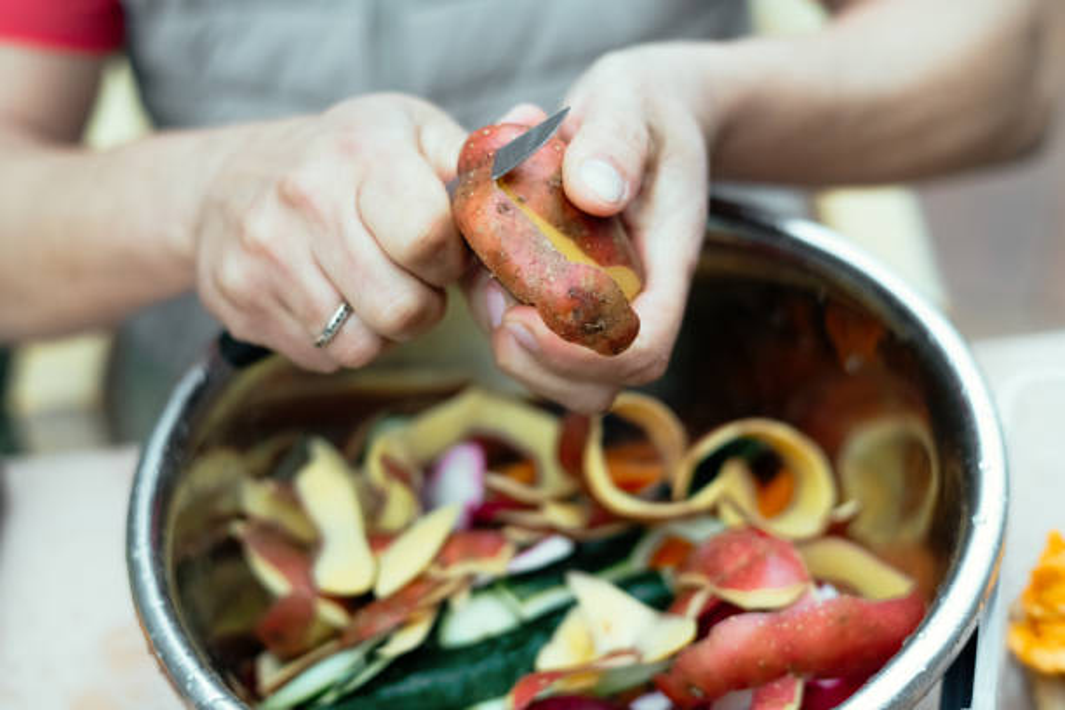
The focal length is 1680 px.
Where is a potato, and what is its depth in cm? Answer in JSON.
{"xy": [549, 242], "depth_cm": 54.8}
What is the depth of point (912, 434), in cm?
64.6
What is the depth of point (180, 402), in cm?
64.5
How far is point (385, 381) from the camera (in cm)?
73.5
